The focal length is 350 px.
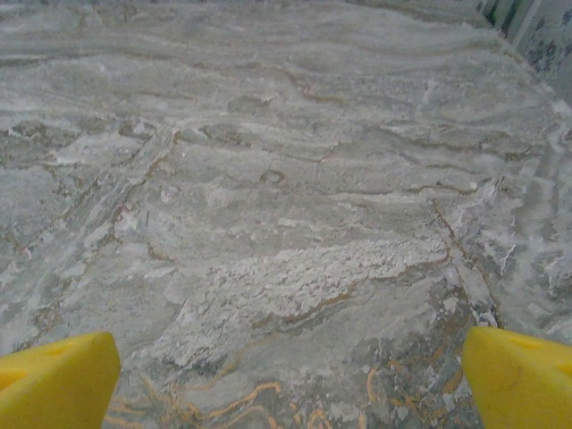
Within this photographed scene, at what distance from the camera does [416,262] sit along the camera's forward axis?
0.589 feet

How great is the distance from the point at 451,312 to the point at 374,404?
0.188 feet

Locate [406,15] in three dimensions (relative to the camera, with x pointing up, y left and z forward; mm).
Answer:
(203, -121, 354)

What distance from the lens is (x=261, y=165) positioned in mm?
221

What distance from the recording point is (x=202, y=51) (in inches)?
12.15

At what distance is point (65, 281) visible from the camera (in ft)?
0.56

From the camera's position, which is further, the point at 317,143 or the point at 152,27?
the point at 152,27

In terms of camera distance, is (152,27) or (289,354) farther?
(152,27)

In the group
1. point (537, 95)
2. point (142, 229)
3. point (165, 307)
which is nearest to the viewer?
point (165, 307)

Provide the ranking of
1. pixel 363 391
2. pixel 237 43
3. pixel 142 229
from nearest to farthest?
pixel 363 391, pixel 142 229, pixel 237 43

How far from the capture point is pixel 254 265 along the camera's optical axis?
17.7cm

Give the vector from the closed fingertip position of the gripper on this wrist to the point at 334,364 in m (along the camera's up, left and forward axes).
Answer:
(-0.028, -0.019, 0.054)

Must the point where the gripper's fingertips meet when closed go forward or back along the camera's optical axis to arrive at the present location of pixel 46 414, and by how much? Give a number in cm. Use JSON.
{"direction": "back", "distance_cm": 2.5}

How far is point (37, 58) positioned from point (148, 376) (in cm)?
29.7

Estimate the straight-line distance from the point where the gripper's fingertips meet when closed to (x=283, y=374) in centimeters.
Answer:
6.0

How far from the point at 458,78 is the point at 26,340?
33.7 cm

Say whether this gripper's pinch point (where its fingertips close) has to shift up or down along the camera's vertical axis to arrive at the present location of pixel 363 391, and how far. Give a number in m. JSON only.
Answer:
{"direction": "down", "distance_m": 0.037}

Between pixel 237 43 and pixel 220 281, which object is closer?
pixel 220 281

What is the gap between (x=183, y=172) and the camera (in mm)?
217

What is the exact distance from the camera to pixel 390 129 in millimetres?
246

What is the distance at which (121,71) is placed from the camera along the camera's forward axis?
0.29 m

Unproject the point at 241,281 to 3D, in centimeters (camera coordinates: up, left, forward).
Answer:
(-3.3, 2.3, 17.1)

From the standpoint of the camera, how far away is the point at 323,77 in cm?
28.6

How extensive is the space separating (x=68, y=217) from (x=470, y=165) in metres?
0.24

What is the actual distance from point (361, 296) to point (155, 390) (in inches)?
3.88

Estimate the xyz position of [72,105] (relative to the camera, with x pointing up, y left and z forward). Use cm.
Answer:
(8.1, 16.1, 25.8)

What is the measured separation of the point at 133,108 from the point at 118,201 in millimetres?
91
